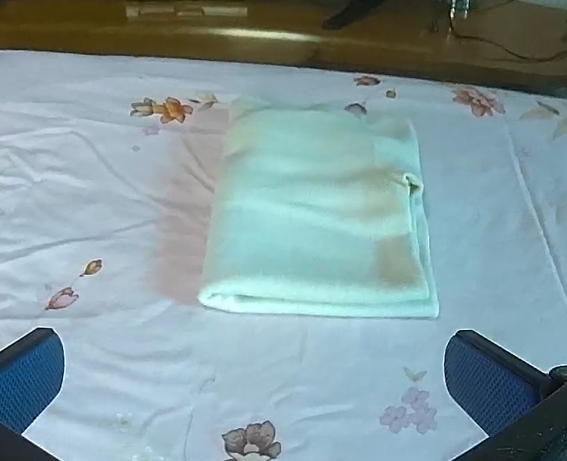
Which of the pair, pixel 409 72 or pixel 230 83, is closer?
pixel 230 83

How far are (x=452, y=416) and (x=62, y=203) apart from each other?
0.398 m

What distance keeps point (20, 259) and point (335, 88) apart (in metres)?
0.447

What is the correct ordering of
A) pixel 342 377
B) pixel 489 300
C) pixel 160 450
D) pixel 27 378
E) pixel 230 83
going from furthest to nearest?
pixel 230 83, pixel 489 300, pixel 342 377, pixel 160 450, pixel 27 378

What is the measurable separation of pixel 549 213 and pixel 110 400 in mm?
456

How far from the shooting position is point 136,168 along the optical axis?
0.589 m

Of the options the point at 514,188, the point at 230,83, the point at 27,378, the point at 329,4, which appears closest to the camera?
the point at 27,378

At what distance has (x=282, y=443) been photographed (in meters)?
0.370

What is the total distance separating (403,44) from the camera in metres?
1.055

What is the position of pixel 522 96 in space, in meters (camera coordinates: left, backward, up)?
(-0.337, -0.754, 0.183)

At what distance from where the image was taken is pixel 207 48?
3.664 ft

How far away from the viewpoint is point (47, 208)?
0.530 m

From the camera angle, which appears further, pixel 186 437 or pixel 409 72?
pixel 409 72

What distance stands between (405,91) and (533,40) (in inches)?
22.99

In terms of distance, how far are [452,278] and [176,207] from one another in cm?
26.3

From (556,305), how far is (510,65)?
0.699 m

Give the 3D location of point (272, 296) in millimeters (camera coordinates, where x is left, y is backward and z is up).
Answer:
(9, -453, -51)

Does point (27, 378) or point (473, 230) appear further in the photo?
point (473, 230)

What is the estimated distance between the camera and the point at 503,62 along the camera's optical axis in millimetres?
1037

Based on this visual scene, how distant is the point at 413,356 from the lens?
428 mm

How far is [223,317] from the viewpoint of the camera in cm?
45.2

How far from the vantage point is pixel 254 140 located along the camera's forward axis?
0.573 meters

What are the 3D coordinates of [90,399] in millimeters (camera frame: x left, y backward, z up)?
(134, -383, -121)
